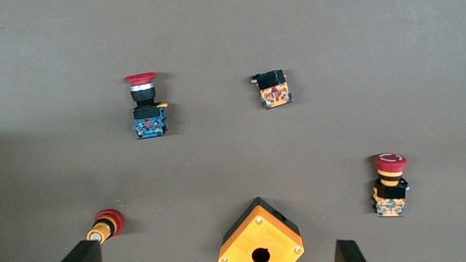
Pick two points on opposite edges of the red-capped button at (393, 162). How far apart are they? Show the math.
Real span ≈ 3.6 cm
Endpoints: (375, 162), (406, 162)
Span in the image = 406 - 375 = 31 px
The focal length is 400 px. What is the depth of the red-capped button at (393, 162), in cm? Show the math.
Depth = focal length * real span / span in the image = 400 * 3.6 / 31 = 46.5 cm
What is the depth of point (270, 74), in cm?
46.6
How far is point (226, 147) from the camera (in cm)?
50.9
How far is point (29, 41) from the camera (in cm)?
49.3
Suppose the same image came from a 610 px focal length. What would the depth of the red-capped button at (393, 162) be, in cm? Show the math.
Depth = focal length * real span / span in the image = 610 * 3.6 / 31 = 70.8 cm
